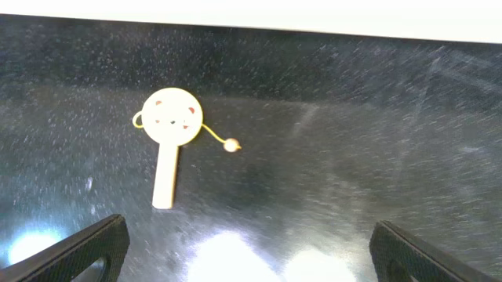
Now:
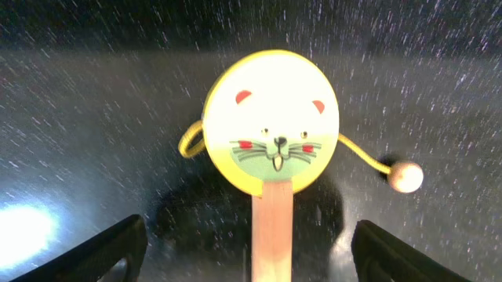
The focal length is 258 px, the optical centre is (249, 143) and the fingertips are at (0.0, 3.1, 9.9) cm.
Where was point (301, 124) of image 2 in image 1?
[183, 116]
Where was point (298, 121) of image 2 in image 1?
[182, 115]
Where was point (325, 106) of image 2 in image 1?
[195, 110]
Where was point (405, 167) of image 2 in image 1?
[228, 139]
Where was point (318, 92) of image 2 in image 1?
[191, 105]
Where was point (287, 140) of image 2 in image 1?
[175, 122]
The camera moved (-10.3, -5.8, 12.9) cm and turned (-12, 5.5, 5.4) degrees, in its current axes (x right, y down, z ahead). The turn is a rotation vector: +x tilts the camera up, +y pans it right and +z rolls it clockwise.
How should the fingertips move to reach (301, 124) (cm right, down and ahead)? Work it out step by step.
Match in image 1: (183, 116)
Lens distortion: small
Corrected for the turn = (183, 116) rotated by (12, -5.5, -5.4) degrees = (147, 66)
Shift in x = 147 - 301 = -154 px
Pixels from centre = 147 - 249 = -102 px
Depth = (focal length * move right - pixels from centre * move ahead) / shift = (258 * (-10.3) - (-102) * 12.9) / (-154) = (-2657.4 - (-1315.8)) / (-154) = -1341.6 / (-154) = 8.7 cm
Right of the camera = (x - centre x) * depth / focal length = (301 - 249) * 8.7 / 258 = 1.8 cm
Down from the camera = (y - centre y) * depth / focal length = (124 - 143) * 8.7 / 258 = -0.6 cm
Offset = (right, down, depth) - fingertips = (1.8, -0.6, 8.7) - (0.0, 3.1, 9.9) = (1.8, -3.7, -1.2) cm
Would the fingertips close on that exact spot? no
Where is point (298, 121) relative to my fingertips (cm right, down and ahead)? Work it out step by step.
Match in image 1: (182, 115)
Lens distortion: small
Corrected for the turn = (182, 115) rotated by (12, -5.5, -5.4) degrees = (146, 65)
Shift in x = 146 - 298 = -152 px
Pixels from centre = 146 - 249 = -103 px
Depth = (focal length * move right - pixels from centre * move ahead) / shift = (258 * (-10.3) - (-103) * 12.9) / (-152) = (-2657.4 - (-1328.7)) / (-152) = -1328.7 / (-152) = 8.7 cm
Right of the camera = (x - centre x) * depth / focal length = (298 - 249) * 8.7 / 258 = 1.7 cm
Down from the camera = (y - centre y) * depth / focal length = (121 - 143) * 8.7 / 258 = -0.7 cm
Offset = (right, down, depth) - fingertips = (1.7, -0.7, 8.7) - (0.0, 3.1, 9.9) = (1.7, -3.8, -1.2) cm
Would the fingertips close on that exact spot? no
